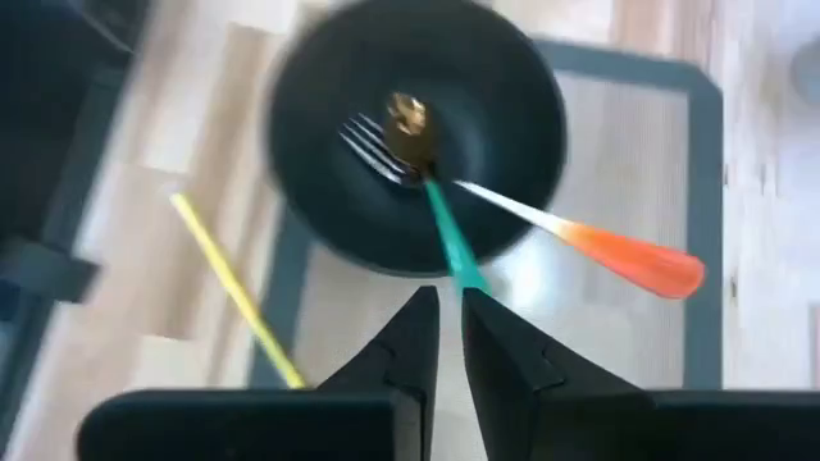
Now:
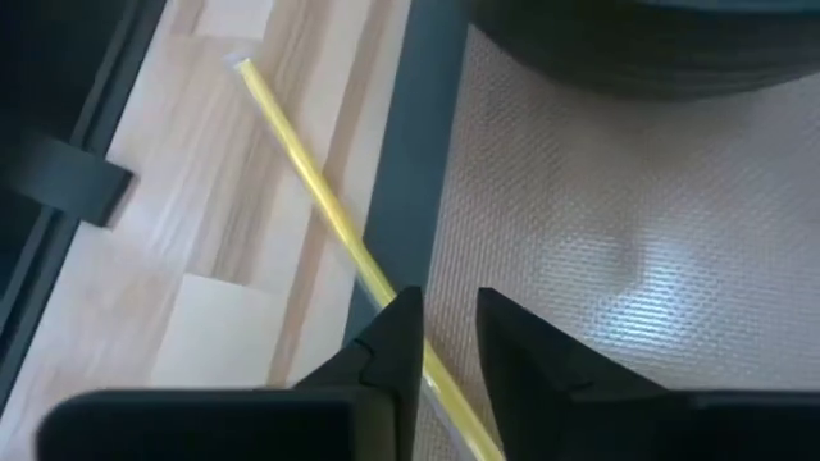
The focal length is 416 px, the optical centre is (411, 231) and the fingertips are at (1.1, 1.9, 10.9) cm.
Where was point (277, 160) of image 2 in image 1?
[203, 259]
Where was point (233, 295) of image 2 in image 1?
[179, 347]
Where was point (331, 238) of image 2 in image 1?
[239, 312]
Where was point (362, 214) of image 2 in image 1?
[258, 300]
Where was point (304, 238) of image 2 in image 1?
[222, 312]
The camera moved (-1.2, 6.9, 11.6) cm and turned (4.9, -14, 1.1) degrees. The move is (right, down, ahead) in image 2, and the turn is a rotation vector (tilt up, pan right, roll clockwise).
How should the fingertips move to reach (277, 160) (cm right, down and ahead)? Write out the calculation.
Match in image 1: (203, 259)
Lens distortion: small
Corrected for the turn = (203, 259) rotated by (-4.9, 14, -1.1) degrees = (318, 294)
Shift in y = 294 − 160 = 134 px
Pixels from centre = 294 − 231 = 63 px
Depth = (focal length × move down − pixels from centre × move ahead) / shift = (416 × 6.9 − 63 × 11.6) / 134 = (2870.4 − 730.8) / 134 = 2139.6 / 134 = 16.0 cm
Right of the camera = (x − centre x) × depth / focal length = (277 − 411) × 16.0 / 416 = -5.2 cm
Down from the camera = (y − centre y) × depth / focal length = (160 − 231) × 16.0 / 416 = -2.7 cm
From the fingertips = (right, down, depth) − fingertips = (-5.2, -2.7, 16.0) − (1.1, 1.9, 10.9) = (-6.3, -4.6, 5.1) cm
Would closing now pinch that exact spot? no
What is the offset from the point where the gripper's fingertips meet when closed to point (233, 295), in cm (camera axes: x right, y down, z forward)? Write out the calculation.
Match in image 1: (179, 347)
Lens distortion: small
Corrected for the turn = (179, 347) rotated by (-4.9, 14, -1.1) degrees = (297, 376)
Shift in y = 376 − 295 = 81 px
Pixels from centre = 376 − 231 = 145 px
Depth = (focal length × move down − pixels from centre × move ahead) / shift = (416 × 6.9 − 145 × 11.6) / 81 = (2870.4 − 1682) / 81 = 1188.4 / 81 = 14.7 cm
Right of the camera = (x − centre x) × depth / focal length = (233 − 411) × 14.7 / 416 = -6.3 cm
Down from the camera = (y − centre y) × depth / focal length = (295 − 231) × 14.7 / 416 = 2.3 cm
From the fingertips = (right, down, depth) − fingertips = (-6.3, 2.3, 14.7) − (1.1, 1.9, 10.9) = (-7.4, 0.4, 3.8) cm
Would closing now pinch that exact spot? no
